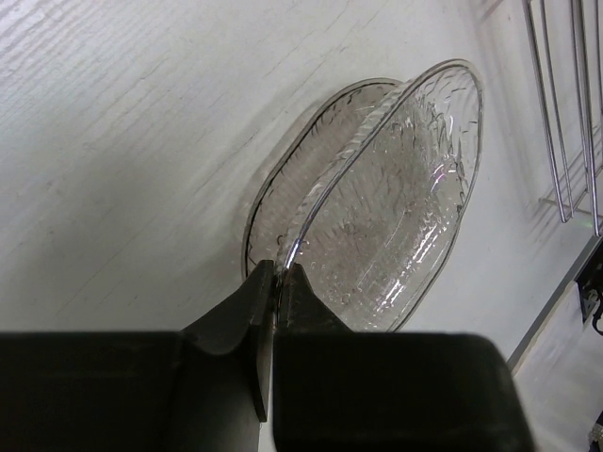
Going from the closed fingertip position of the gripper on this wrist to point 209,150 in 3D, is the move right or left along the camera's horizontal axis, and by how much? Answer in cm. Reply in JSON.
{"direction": "left", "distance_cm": 3.0}

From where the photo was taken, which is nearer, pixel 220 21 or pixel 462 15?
pixel 220 21

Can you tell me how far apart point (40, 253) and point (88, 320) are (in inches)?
1.30

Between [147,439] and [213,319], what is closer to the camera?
[147,439]

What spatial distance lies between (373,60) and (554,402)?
586 mm

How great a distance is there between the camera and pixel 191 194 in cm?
15.7

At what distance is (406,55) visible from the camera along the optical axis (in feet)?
0.659

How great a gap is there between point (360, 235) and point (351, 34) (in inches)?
3.97

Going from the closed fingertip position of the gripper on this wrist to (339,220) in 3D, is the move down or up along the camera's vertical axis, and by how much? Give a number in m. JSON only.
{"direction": "up", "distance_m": 0.021}

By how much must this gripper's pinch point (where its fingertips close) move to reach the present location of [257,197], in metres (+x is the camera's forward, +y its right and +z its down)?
(0.024, -0.012, -0.032)

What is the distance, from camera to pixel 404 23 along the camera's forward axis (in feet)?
0.636

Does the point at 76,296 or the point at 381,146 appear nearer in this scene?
the point at 76,296

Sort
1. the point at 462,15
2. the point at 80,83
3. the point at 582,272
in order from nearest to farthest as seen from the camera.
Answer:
the point at 80,83, the point at 462,15, the point at 582,272

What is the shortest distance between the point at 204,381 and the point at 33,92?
0.396ft

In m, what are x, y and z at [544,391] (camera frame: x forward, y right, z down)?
(0.485, 0.331, 0.215)

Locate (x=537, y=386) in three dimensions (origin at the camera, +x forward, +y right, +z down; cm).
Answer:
(46.5, 30.9, 20.0)

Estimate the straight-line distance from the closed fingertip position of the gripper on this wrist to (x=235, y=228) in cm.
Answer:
3.7

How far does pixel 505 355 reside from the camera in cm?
39.3

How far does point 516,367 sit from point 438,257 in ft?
0.889

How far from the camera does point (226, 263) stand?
176 mm

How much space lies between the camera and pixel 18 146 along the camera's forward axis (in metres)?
0.121

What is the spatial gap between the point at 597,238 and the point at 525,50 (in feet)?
1.007

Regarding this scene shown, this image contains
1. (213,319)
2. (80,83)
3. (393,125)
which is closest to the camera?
(213,319)

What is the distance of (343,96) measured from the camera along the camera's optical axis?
18.1cm

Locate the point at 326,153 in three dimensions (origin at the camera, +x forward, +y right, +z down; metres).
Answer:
(0.183, 0.016, -0.037)

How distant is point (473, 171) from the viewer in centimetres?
23.9

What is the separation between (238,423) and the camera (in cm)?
6.8
